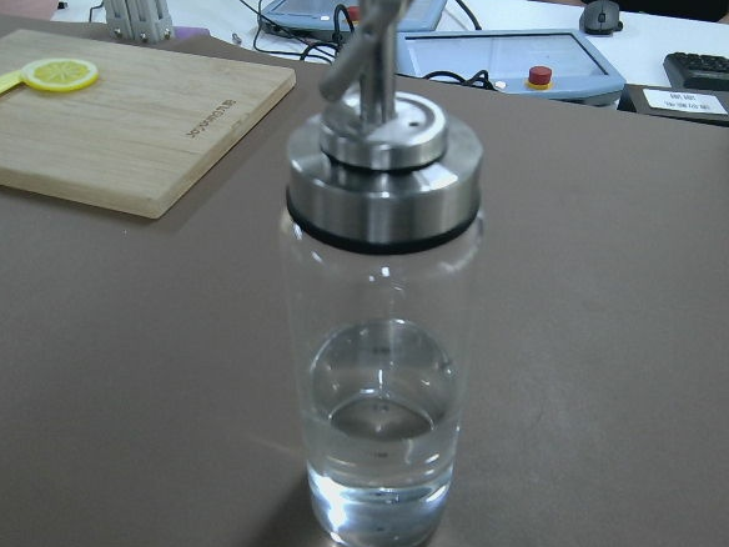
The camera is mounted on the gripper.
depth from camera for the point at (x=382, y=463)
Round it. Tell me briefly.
0.19 m, roughly.
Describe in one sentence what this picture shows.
A clear bottle with a metal pouring top and some clear liquid inside is on a brown table, with a wooden board, a lemon-slice-shaped item and some electronic equipment behind it.
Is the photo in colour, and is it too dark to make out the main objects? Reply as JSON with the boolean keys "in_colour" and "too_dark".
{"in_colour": true, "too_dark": false}
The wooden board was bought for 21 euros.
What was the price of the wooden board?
21 euros
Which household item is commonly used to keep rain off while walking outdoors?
An umbrella
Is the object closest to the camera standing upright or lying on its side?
Standing upright
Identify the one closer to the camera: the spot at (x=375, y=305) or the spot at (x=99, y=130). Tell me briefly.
The spot at (x=375, y=305), I think.
